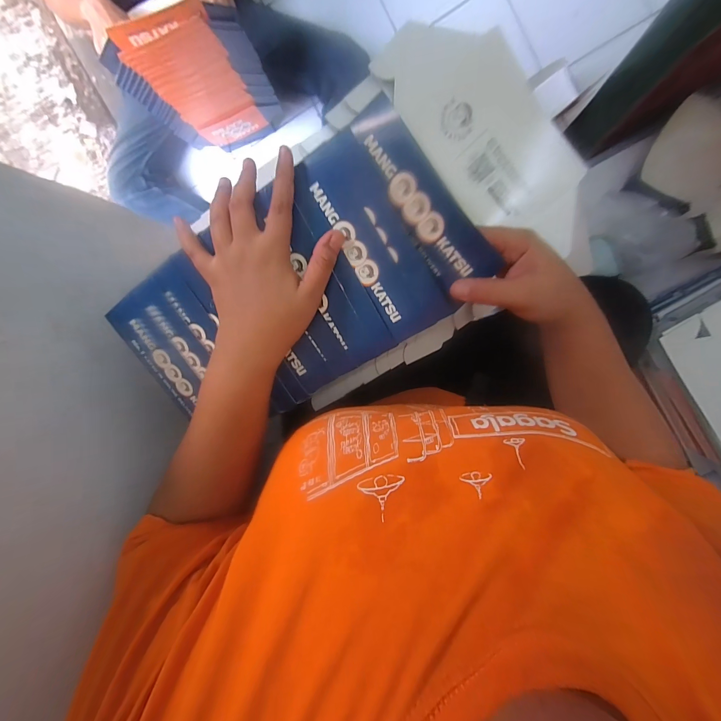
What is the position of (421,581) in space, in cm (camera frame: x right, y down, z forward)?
(3.3, 11.9, 17.5)

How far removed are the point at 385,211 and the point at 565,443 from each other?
0.739 ft

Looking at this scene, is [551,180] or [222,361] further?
[551,180]

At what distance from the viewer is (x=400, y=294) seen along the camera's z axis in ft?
0.938

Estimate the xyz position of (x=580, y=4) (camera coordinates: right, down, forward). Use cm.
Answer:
(60.6, -98.2, 89.3)

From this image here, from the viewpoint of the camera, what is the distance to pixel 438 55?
0.313 meters

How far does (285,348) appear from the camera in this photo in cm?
27.4

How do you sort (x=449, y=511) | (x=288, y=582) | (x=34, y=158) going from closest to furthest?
(x=288, y=582) → (x=449, y=511) → (x=34, y=158)

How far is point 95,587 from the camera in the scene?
0.287 meters

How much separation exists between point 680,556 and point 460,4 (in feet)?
4.385

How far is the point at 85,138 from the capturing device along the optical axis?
1.862 metres

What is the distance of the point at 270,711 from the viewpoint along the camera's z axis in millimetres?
146

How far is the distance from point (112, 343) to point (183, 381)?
14.1 cm

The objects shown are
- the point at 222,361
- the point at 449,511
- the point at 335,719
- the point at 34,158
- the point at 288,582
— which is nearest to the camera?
the point at 335,719

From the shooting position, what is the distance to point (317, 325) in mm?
301

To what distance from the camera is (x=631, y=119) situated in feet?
2.137

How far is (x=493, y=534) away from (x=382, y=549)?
0.217ft

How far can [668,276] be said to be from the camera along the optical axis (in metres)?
0.660

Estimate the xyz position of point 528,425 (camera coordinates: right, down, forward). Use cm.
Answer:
(13.1, 5.1, 25.3)

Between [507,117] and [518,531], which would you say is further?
[507,117]

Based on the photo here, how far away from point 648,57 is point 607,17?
1.616 feet

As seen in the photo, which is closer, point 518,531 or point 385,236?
point 518,531

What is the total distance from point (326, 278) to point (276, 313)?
0.172 feet
